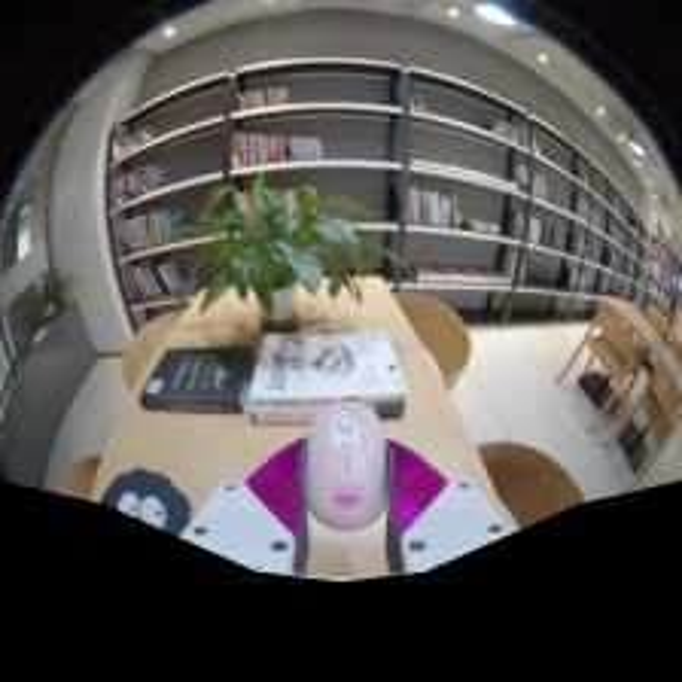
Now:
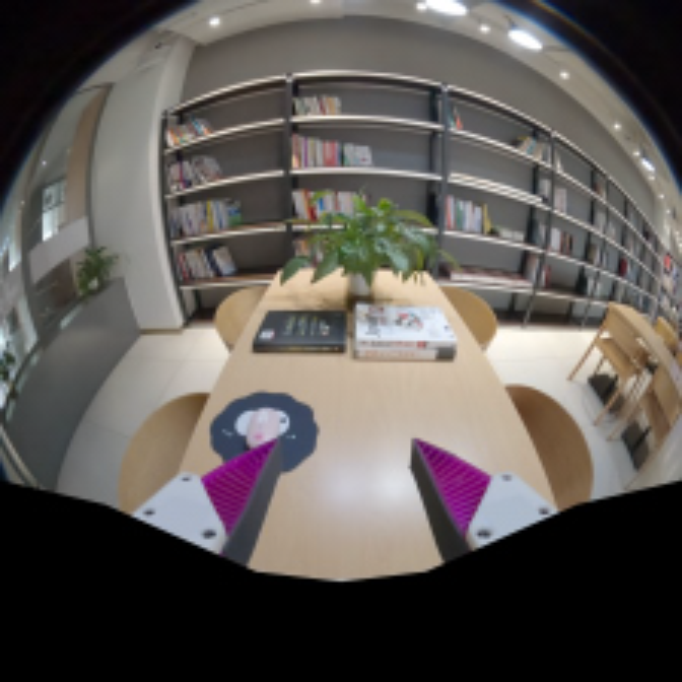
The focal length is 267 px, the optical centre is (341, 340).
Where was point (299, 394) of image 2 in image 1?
[178, 477]
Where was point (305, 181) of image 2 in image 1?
[249, 181]
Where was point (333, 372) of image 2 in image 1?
[222, 445]
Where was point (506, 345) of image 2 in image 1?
[484, 349]
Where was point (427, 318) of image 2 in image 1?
[365, 352]
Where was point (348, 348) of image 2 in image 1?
[245, 407]
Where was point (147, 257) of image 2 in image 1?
[96, 277]
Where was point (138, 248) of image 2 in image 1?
[88, 268]
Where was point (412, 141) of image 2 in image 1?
[369, 129]
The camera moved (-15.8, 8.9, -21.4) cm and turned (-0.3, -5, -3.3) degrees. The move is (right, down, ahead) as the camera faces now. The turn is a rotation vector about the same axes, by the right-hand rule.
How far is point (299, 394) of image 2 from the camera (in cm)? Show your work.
Same point in image 1: (178, 477)
Lens distortion: too large to triangulate
Estimated depth ≈ 56.7 cm
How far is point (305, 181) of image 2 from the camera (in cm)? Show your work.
Same point in image 1: (249, 181)
Lens distortion: too large to triangulate
Estimated depth ≈ 186.2 cm
